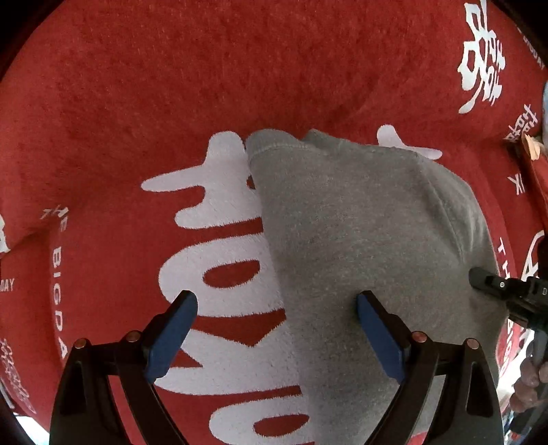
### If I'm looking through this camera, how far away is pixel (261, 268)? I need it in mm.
168

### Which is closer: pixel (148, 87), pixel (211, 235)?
pixel (148, 87)

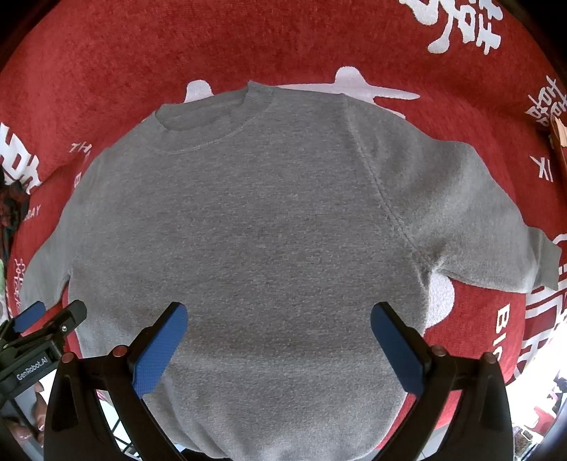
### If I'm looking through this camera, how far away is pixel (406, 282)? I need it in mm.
146

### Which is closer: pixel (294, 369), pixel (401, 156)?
pixel (294, 369)

